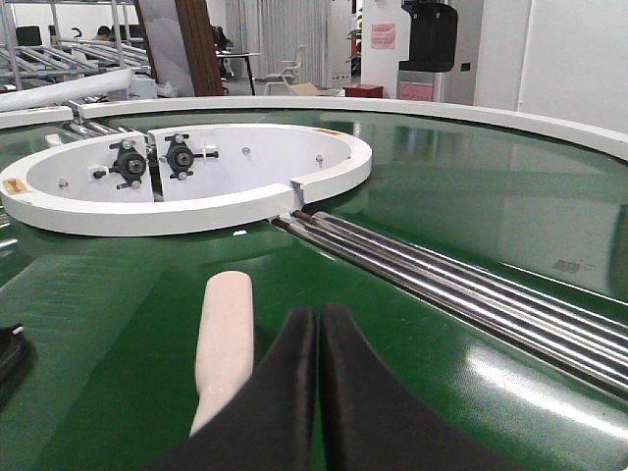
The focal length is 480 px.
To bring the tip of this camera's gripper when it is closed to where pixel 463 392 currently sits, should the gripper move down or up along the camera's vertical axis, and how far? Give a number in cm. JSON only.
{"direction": "down", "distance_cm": 9.6}

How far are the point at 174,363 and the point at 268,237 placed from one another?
255 mm

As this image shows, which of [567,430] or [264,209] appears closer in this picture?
[567,430]

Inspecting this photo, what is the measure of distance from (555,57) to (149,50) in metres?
2.506

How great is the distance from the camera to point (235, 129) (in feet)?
3.789

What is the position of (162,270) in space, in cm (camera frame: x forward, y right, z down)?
(54.5, -17.0, 5.7)

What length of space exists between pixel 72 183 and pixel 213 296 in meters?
0.685

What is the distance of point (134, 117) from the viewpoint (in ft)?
5.043

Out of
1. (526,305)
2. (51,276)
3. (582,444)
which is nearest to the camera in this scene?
(582,444)

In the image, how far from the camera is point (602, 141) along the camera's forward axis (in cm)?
102.2

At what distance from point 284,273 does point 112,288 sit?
180mm

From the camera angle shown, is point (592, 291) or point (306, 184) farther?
point (306, 184)

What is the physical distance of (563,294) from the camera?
48.3 centimetres

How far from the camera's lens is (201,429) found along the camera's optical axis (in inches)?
2.64

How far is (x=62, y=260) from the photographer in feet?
1.873

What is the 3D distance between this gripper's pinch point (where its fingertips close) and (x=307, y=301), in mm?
364

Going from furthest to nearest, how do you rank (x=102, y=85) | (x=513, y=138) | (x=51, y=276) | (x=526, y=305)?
(x=102, y=85), (x=513, y=138), (x=51, y=276), (x=526, y=305)

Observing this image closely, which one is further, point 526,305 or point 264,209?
point 264,209

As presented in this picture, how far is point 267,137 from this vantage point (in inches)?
45.09

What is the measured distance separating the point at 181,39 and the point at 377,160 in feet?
4.457

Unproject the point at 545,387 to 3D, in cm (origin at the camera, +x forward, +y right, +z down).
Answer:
(35.9, 16.9, 12.3)

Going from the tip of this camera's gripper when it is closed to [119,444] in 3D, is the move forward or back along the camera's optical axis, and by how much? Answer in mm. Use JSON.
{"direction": "forward", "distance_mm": 198}

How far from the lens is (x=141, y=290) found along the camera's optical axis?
0.505 meters

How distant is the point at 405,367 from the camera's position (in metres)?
0.383

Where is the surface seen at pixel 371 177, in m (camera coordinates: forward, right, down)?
(0.886, 0.105, -0.078)

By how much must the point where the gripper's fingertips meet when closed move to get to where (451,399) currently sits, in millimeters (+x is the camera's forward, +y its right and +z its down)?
(228, 98, 99)

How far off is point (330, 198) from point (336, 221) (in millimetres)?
106
